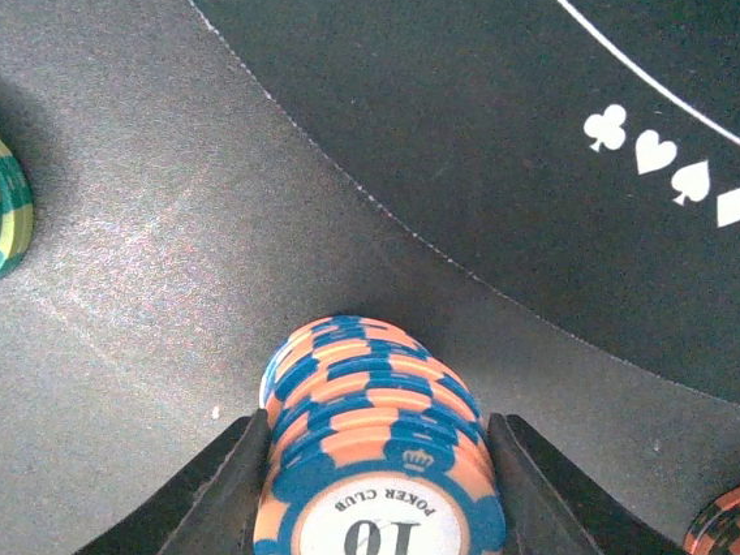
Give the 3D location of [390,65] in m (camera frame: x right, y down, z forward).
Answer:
(0.004, -0.040, 0.095)

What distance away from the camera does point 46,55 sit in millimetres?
96

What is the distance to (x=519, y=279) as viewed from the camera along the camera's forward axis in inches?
4.27

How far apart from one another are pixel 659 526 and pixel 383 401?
0.326ft

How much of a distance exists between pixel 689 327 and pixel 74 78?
13.9 centimetres

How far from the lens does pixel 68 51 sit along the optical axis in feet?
0.314

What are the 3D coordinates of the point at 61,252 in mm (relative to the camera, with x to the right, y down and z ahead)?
(-66, -5, 107)

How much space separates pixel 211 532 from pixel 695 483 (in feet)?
0.397

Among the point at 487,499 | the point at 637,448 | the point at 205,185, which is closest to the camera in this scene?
the point at 487,499

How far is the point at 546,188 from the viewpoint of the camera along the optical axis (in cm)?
10.3

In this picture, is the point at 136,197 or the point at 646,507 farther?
the point at 646,507

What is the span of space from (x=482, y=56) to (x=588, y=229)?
41mm

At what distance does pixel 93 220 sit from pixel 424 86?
73 millimetres

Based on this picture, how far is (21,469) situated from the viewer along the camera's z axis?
12.3 centimetres

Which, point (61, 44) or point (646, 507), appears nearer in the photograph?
point (61, 44)

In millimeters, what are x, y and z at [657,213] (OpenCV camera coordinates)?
(59, -13, 105)

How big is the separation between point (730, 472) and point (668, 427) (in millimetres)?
22

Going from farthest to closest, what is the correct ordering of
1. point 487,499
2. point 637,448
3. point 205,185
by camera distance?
1. point 637,448
2. point 205,185
3. point 487,499

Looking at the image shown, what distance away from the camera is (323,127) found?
0.099 m

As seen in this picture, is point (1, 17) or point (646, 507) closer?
point (1, 17)

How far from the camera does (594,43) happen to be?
9.5cm

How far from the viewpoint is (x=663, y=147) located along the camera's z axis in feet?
0.331

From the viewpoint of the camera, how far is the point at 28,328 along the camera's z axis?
4.41 inches
